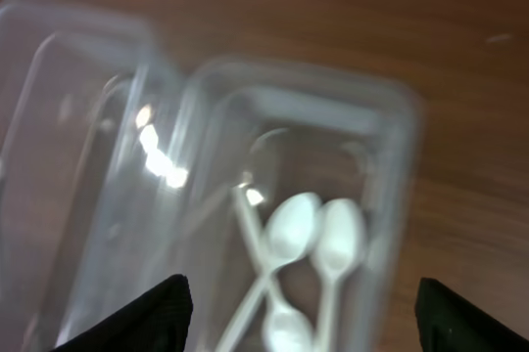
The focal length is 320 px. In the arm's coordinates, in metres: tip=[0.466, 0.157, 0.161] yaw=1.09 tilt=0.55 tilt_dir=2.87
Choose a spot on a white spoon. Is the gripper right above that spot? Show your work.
White spoon: at (337, 255)
Spot straight below the gripper: (329, 239)
Error right in the picture ≈ 0.006 m
Error up in the picture ≈ -0.012 m
Picture right, in the arm's axes = (cos(yaw), sin(yaw)) = (cos(1.09), sin(1.09)) = (0.462, 0.887)
Picture up, in the arm's axes = (-sin(yaw), cos(yaw)) = (-0.887, 0.462)
Move = error right × picture right + error up × picture up = 0.006 × (0.462, 0.887) + (-0.012) × (-0.887, 0.462) = (0.013, 0.000) m
Target = tip + move = (0.466, 0.157) + (0.013, 0.000) = (0.479, 0.157) m
Distance to move = √(0.013² + 0.000²) = 0.013 m
Lined up (within 0.02 m)? 0.013 < 0.02, so yes
